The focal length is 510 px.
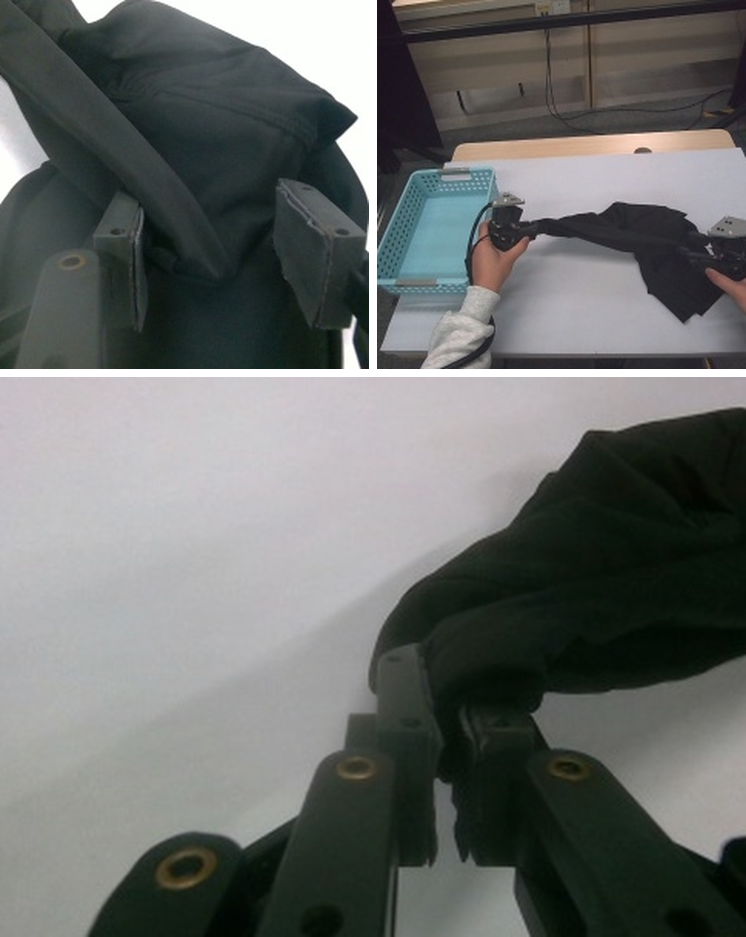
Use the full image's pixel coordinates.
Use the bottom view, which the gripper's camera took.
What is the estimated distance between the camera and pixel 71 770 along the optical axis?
13.3 centimetres

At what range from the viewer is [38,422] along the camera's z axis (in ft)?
0.66

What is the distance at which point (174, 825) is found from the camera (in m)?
0.13

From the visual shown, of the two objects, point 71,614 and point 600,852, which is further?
point 71,614

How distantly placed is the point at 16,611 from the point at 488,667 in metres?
0.14

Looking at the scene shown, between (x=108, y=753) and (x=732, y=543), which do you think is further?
(x=732, y=543)

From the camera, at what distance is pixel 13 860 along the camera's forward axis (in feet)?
0.39

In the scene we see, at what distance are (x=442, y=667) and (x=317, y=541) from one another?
10.6cm

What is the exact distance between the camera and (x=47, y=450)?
194mm

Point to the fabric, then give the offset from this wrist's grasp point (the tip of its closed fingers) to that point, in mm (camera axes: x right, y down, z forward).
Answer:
[637,600], offset (64, -23, 32)

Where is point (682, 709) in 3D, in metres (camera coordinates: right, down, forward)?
(0.119, 0.020, 0.192)

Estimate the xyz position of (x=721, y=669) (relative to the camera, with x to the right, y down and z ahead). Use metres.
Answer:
(0.148, 0.005, 0.209)

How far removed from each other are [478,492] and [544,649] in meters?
0.14

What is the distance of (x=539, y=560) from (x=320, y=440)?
12.7 cm

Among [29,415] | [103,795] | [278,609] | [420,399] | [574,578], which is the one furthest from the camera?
[420,399]

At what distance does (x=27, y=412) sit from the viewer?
0.20 m

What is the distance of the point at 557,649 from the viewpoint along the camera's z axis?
12.8 cm

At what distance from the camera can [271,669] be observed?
16.3 centimetres
